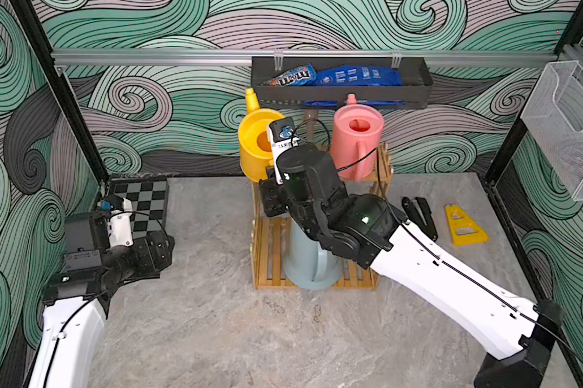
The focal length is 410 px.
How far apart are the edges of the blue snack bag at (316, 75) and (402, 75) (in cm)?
20.1
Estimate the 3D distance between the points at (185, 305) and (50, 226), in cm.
38.9
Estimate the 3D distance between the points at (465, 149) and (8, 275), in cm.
120.8
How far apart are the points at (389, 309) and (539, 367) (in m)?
0.544
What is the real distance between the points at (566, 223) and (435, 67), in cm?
48.6
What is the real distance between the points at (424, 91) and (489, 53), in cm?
21.8
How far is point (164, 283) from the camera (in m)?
1.002
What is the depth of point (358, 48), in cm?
97.0
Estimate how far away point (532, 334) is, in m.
0.440
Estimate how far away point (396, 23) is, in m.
0.931
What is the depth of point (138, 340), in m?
0.914
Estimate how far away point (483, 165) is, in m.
1.256
